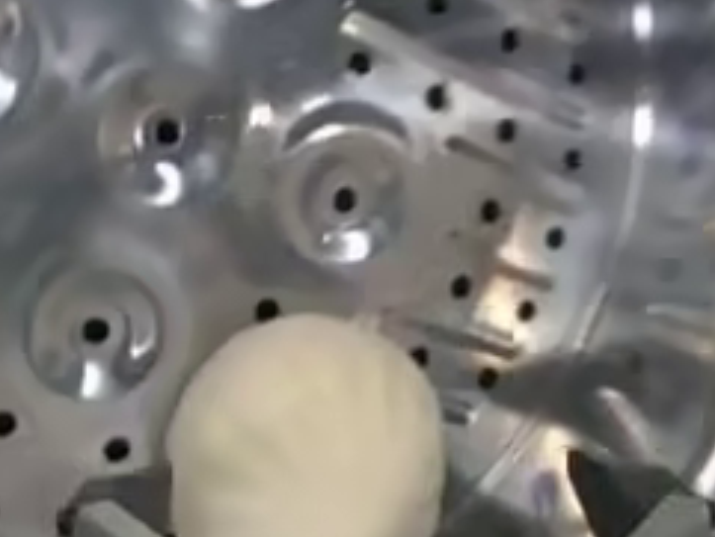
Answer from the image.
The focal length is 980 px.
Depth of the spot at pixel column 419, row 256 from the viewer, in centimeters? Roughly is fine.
27
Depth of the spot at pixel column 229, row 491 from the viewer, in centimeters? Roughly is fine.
25
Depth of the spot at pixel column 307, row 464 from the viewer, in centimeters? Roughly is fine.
25
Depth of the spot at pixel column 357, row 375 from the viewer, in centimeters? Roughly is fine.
26
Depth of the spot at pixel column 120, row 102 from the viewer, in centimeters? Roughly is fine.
23
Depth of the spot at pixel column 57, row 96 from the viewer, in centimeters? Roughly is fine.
23
